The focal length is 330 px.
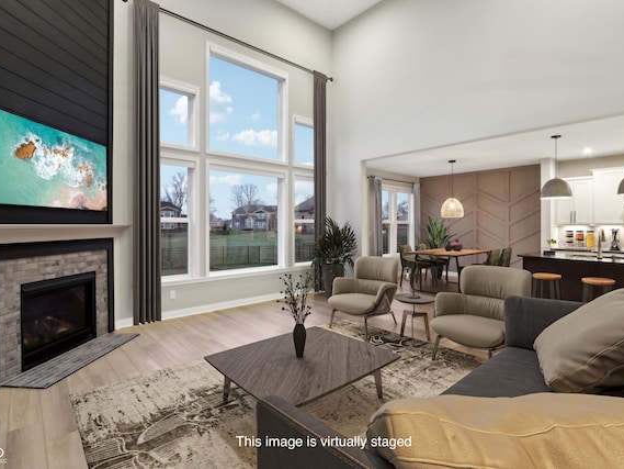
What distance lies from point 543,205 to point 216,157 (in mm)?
6379

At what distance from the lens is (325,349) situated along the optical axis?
257 centimetres

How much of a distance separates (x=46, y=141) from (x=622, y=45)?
6.25m

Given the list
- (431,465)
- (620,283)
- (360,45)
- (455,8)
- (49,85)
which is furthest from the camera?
(360,45)

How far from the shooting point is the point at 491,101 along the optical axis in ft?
15.2

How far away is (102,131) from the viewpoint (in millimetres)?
4245

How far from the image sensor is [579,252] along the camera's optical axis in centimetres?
559

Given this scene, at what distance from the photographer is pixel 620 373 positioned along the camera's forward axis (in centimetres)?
135

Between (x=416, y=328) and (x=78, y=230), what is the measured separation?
4.13m

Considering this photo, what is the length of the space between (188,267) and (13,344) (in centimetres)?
233

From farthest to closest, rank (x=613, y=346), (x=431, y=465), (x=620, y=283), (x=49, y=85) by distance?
(x=620, y=283) → (x=49, y=85) → (x=613, y=346) → (x=431, y=465)

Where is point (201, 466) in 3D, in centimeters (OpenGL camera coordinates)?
(-61, -129, -188)

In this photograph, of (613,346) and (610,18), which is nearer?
(613,346)

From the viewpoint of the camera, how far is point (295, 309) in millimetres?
2422

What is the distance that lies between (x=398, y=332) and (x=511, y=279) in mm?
1553

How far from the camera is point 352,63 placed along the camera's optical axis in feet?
21.9

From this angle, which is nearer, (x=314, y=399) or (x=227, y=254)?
(x=314, y=399)

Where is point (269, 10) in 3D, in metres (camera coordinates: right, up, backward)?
(-0.77, 4.05, -6.05)

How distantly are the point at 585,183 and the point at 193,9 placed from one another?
7.63 m

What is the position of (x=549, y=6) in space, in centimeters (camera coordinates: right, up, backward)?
(304, 291, -413)

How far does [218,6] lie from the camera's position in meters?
5.38

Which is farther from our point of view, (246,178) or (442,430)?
(246,178)

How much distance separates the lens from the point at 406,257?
23.2 feet
